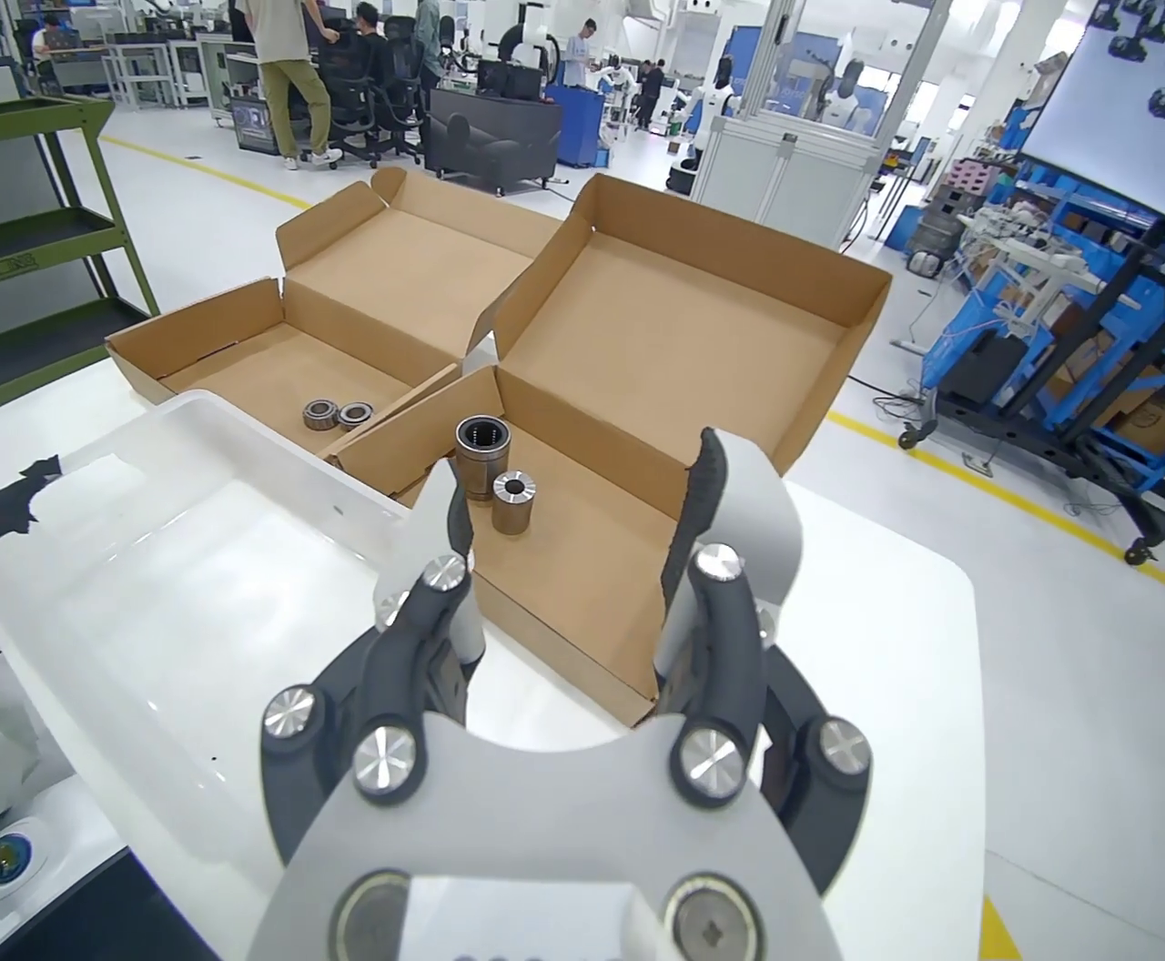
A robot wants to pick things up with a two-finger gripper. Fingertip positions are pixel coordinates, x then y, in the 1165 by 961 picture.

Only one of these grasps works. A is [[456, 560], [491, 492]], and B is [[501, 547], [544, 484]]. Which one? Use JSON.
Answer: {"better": "B", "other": "slips"}

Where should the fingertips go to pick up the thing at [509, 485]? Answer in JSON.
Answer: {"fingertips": [[482, 519], [542, 499]]}

